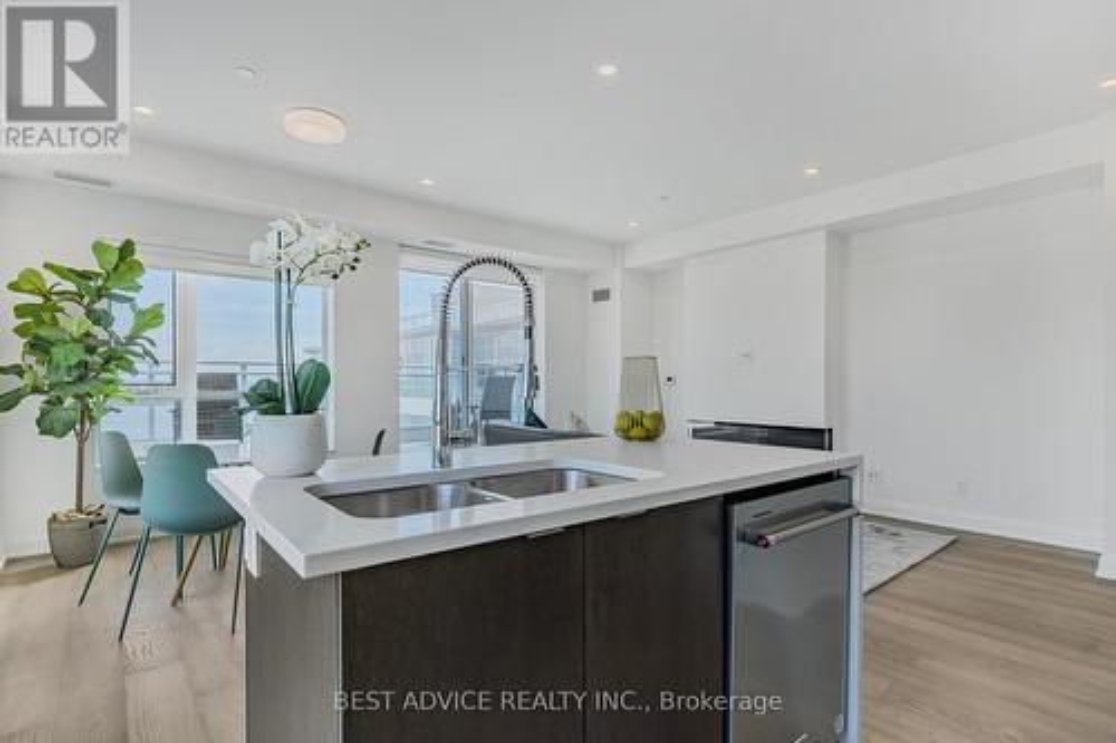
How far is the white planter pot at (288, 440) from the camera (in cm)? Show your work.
Opposite edges: (248, 444), (327, 445)
Physical size ≈ 18.9 cm
Size in pixels = √((327 − 248)² + (445 − 444)²) = 79 px
Focal length ≈ 560 px
Depth = focal length × physical size / size in pixels = 560 × 18.9 / 79 = 134.0 cm
